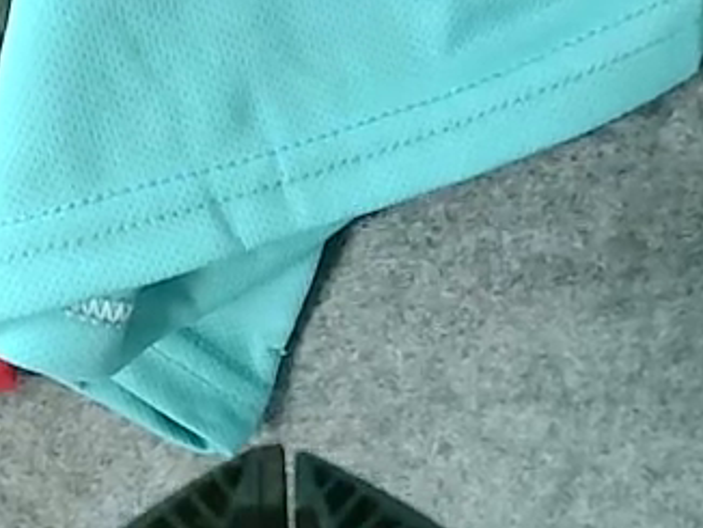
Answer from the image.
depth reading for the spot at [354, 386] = 22.4 cm
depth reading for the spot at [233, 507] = 11.8 cm
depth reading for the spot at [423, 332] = 22.0 cm
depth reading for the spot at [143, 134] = 16.9 cm
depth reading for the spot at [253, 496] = 12.1 cm
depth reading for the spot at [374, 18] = 17.9 cm
